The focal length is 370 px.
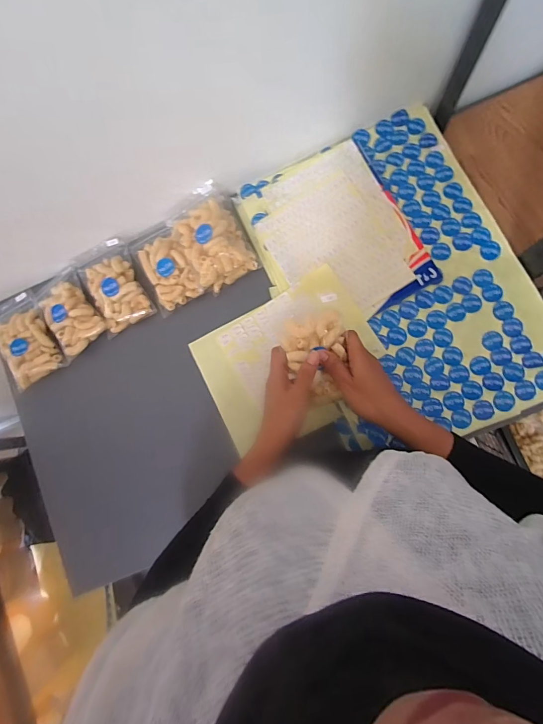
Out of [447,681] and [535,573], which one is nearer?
[447,681]

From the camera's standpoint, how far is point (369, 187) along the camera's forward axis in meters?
0.560

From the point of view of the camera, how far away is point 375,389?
0.425 meters

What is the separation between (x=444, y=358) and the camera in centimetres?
52.9

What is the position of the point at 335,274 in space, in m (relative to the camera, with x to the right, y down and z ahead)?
(0.097, -0.132, 0.553)

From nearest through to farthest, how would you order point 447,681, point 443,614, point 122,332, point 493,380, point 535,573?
point 447,681
point 443,614
point 535,573
point 493,380
point 122,332

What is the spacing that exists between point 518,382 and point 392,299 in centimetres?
20.7

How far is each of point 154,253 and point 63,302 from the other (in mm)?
161

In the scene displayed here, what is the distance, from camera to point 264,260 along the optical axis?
0.578 metres

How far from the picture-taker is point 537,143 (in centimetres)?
57.6

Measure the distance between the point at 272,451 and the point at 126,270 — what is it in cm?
37.0

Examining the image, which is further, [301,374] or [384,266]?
[384,266]

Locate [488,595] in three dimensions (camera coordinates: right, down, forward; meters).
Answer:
(0.127, 0.137, 0.217)

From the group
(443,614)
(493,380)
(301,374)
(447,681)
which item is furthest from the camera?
(493,380)

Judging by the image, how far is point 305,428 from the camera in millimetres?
539

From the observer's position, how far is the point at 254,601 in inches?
9.55

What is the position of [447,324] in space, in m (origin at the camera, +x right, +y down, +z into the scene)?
(0.254, -0.054, 0.533)

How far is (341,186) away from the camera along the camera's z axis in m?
0.564

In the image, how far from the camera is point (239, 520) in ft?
0.987

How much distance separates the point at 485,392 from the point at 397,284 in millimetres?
196

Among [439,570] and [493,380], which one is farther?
[493,380]

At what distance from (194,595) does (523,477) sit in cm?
41.2

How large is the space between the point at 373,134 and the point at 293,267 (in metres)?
0.247
